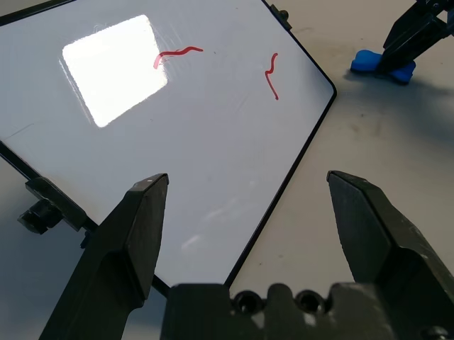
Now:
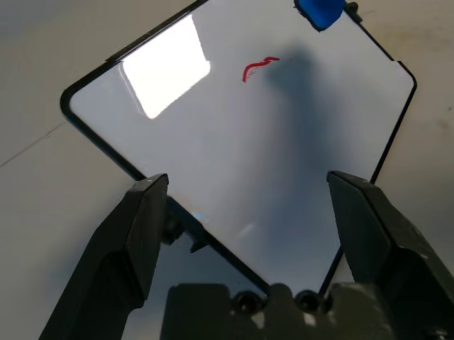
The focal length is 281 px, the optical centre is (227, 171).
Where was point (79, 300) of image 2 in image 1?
on the gripper
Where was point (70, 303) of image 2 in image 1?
on the gripper
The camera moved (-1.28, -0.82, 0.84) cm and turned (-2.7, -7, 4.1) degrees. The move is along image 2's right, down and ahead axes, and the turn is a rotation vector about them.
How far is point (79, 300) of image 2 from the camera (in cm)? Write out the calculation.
Match in image 1: it moves with the camera, so can't triangulate
Estimated depth ≈ 6.5 cm
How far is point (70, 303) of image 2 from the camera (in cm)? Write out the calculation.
Match in image 1: it moves with the camera, so can't triangulate
Estimated depth ≈ 6.5 cm
